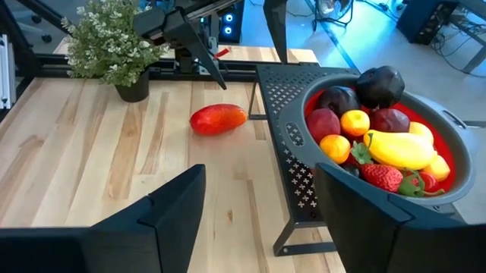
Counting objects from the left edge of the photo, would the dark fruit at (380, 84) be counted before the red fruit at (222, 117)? no
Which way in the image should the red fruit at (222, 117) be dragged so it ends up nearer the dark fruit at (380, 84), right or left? right
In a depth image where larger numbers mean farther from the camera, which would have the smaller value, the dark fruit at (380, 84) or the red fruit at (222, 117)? the dark fruit
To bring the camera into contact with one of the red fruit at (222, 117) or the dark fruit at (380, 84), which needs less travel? the dark fruit
